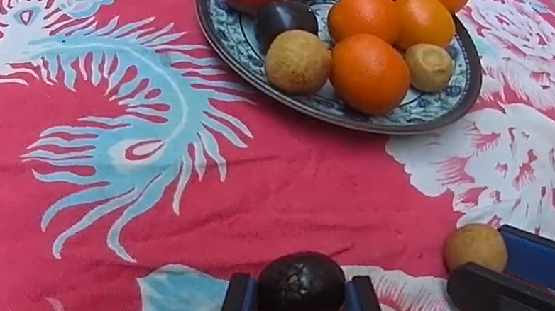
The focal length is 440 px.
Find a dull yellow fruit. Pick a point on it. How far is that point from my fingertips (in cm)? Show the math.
Where the fingertips would meet: at (294, 289), depth ≈ 13.1 cm
Dull yellow fruit: at (297, 61), depth ≈ 15.4 cm
Ahead = object depth − fingertip depth = 15.4 − 13.1 = 2.3 cm
Right of the fingertips ≈ 0.1 cm
Down from the fingertips ≈ -7.7 cm
Total distance = √(ahead² + right² + down²) = √(2.3² + 0.1² + (-7.7)²) = 8.0 cm
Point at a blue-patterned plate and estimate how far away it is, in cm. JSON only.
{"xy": [229, 32], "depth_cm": 18.6}
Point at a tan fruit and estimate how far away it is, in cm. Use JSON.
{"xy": [430, 64], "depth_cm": 18.6}
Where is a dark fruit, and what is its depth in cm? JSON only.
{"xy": [300, 287], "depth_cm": 11.7}
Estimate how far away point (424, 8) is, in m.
0.196
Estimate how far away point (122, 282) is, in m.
0.123
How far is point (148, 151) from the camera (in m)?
0.151
